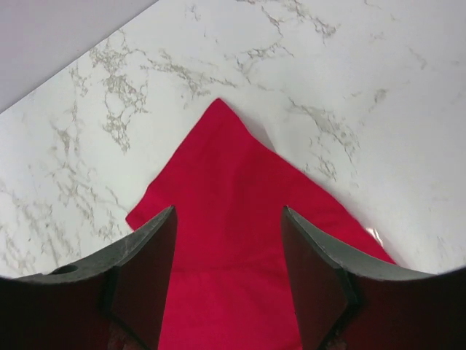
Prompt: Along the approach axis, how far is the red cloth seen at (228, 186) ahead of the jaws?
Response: Roughly 0.090 m

